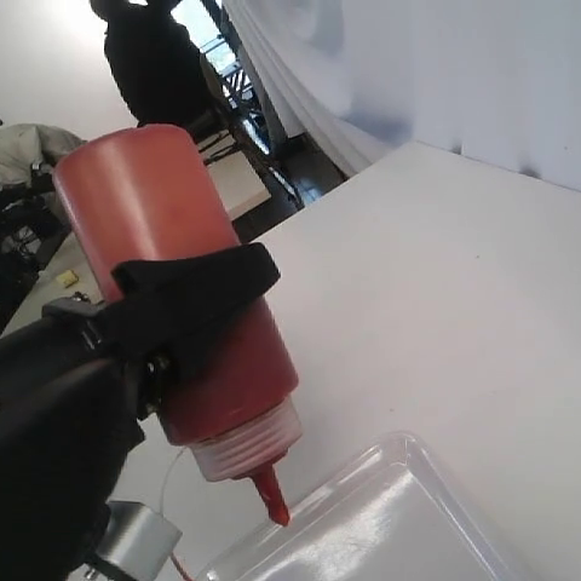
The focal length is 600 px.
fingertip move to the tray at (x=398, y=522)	3 centimeters right, 21 centimeters down, 20 centimeters forward
